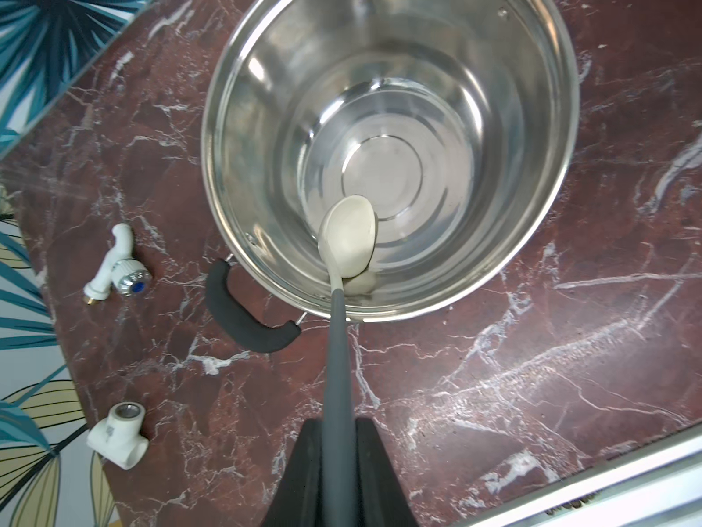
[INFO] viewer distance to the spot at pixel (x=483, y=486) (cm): 29.1
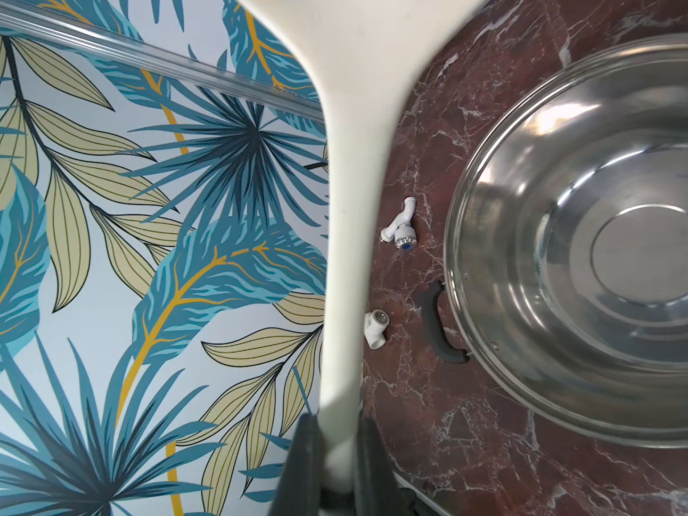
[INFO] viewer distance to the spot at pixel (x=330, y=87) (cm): 7.2
